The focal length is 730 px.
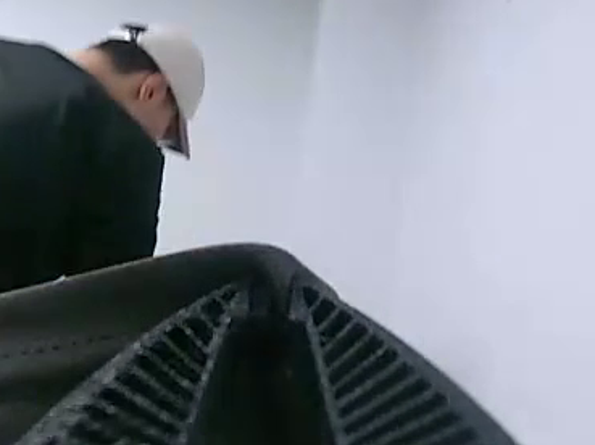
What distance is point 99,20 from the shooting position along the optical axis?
173.5cm

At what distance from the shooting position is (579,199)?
0.86 metres

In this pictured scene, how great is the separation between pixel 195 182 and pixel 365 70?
0.47 metres

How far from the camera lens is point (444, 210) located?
1246 mm

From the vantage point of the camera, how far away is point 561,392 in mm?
845

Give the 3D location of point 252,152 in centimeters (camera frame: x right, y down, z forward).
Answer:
(-10.6, -16.5, 171.3)

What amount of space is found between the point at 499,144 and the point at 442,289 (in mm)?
267

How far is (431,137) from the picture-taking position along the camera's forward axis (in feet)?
4.45

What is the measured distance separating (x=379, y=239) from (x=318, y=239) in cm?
12.4

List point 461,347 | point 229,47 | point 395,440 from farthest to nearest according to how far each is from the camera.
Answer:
1. point 229,47
2. point 461,347
3. point 395,440

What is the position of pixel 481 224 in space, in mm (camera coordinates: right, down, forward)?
(278, 4, 1104)

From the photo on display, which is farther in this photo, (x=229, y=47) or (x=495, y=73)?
(x=229, y=47)

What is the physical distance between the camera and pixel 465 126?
47.54 inches

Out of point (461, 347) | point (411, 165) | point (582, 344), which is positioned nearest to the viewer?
point (582, 344)

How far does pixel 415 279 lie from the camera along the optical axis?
1.34 m

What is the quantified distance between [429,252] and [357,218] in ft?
0.78

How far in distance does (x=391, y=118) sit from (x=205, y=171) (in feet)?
1.50

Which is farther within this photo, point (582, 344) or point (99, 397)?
point (582, 344)

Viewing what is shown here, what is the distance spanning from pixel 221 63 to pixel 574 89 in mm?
1018

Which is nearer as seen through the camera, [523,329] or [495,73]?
[523,329]

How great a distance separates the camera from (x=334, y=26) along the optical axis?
155.2cm

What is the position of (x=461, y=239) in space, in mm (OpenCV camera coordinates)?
(261, 27, 1163)

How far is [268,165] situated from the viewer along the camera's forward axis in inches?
67.36
